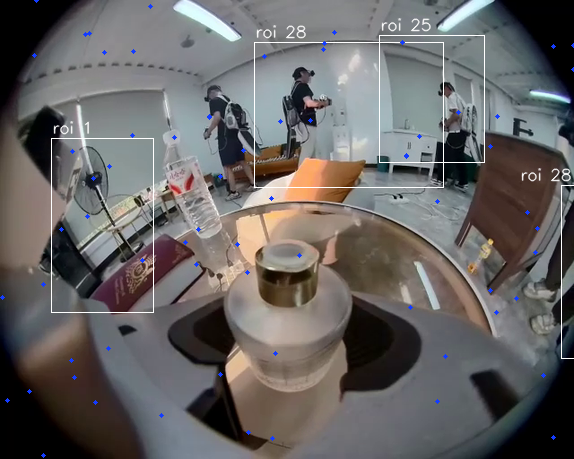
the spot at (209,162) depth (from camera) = 2.97 m.
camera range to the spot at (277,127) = 2.65 m.
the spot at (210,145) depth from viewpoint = 2.87 m.
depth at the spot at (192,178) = 0.22 m.
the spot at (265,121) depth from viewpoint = 2.61 m.
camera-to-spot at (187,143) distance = 2.38 m.
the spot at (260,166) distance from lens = 2.60 m.
